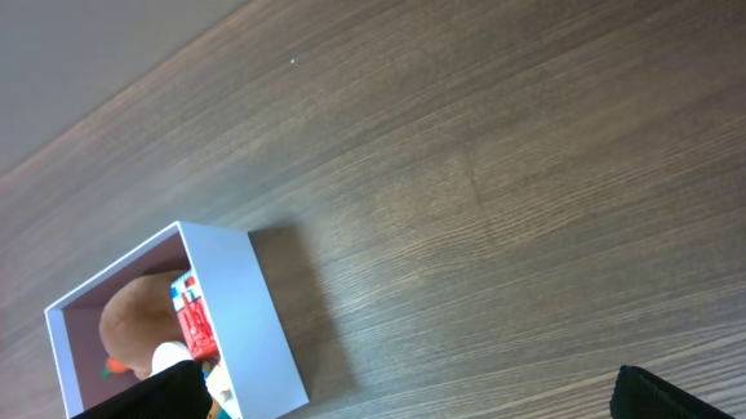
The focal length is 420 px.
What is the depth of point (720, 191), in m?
0.32
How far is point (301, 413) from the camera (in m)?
0.41
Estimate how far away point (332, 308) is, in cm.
41.0
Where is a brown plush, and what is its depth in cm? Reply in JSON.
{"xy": [138, 320], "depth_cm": 38.4}
